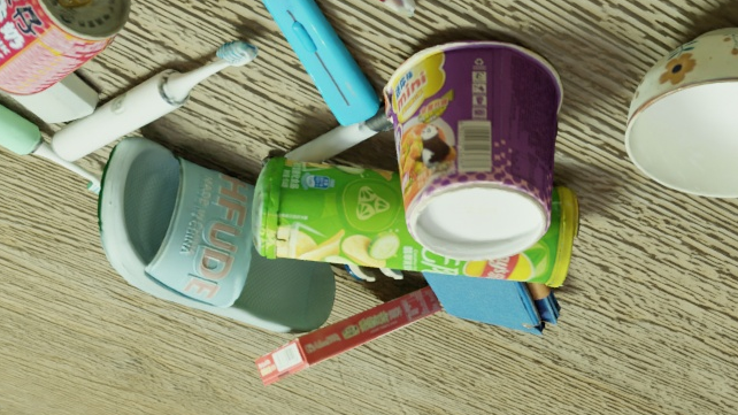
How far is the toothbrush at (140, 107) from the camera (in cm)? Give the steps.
Edge pixels: (54, 153), (251, 45)
True span across the line of sight ~ 15.3 cm
Span in the image = sqrt((251 - 54)**2 + (153 - 45)**2) = 225 px
Focal length ~ 1050 px
Depth = focal length * true span / span in the image = 1050 * 15.3 / 225 = 71.4 cm
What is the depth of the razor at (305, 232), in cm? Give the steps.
Edge pixels: (356, 167), (357, 279)
True span across the line of sight ~ 8.7 cm
Span in the image = sqrt((357 - 356)**2 + (279 - 167)**2) = 112 px
Depth = focal length * true span / span in the image = 1050 * 8.7 / 112 = 81.6 cm
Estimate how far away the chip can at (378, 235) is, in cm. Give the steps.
Edge pixels: (252, 204), (574, 239)
True span across the line of sight ~ 22.6 cm
Span in the image = sqrt((574 - 252)**2 + (239 - 204)**2) = 324 px
Depth = focal length * true span / span in the image = 1050 * 22.6 / 324 = 73.2 cm
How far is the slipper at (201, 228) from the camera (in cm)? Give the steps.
Edge pixels: (99, 194), (335, 296)
True span across the line of sight ~ 19.8 cm
Span in the image = sqrt((335 - 99)**2 + (296 - 194)**2) = 257 px
Depth = focal length * true span / span in the image = 1050 * 19.8 / 257 = 80.9 cm
